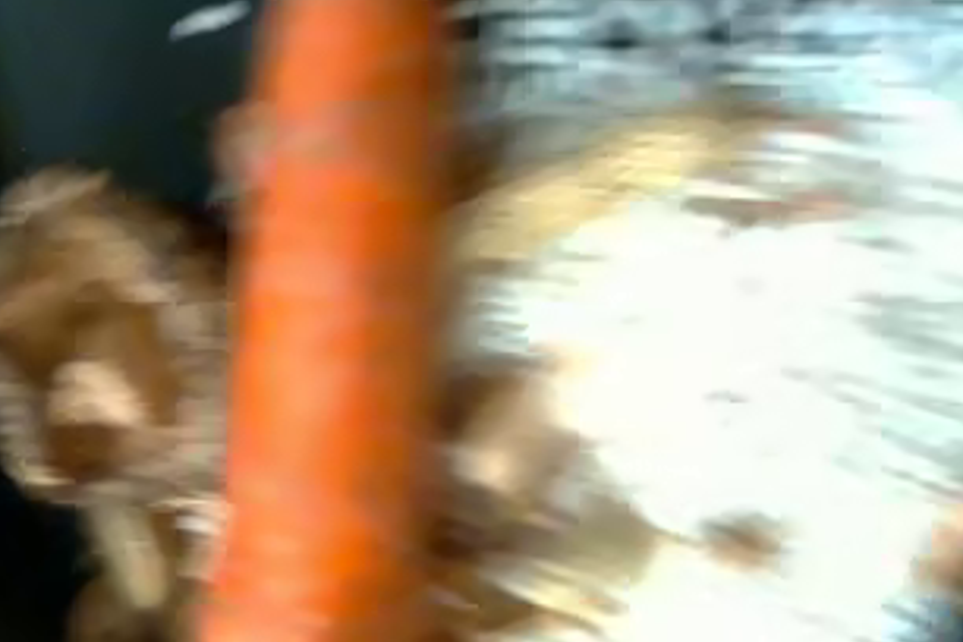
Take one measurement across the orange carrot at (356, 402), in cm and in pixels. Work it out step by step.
Real size ≈ 2.5 cm
Edge pixels: (232, 392), (436, 409)
Apparent size = √((436 − 232)² + (409 − 392)²) = 205 px
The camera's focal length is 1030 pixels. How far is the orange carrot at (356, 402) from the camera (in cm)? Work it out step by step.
Depth = focal length × real size ÷ apparent size = 1030 × 2.5 ÷ 205 = 12.6 cm
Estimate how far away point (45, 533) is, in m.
0.16
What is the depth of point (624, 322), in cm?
13.9
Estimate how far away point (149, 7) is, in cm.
13.4
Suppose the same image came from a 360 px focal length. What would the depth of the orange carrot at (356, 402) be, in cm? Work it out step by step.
Depth = focal length × real size ÷ apparent size = 360 × 2.5 ÷ 205 = 4.4 cm
